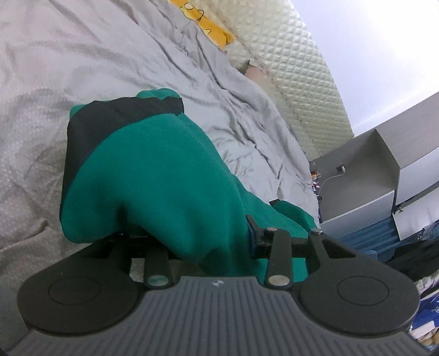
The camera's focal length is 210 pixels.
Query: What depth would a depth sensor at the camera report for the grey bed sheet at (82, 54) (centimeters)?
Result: 24.3
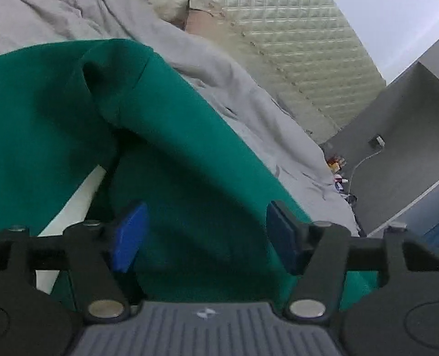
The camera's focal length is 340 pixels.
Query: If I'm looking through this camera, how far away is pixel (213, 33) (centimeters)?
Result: 105.4
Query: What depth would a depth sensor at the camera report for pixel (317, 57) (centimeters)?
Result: 130.2
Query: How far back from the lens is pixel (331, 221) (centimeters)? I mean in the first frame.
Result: 166.9
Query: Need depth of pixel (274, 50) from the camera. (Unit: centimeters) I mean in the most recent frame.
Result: 123.1
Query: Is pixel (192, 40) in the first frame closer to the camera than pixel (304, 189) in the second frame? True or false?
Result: true
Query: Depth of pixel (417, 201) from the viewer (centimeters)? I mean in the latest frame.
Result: 163.6
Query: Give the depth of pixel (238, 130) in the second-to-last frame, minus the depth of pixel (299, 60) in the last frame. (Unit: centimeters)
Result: -66.1
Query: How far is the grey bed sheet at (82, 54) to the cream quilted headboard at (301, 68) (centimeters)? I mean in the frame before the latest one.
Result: 117.4
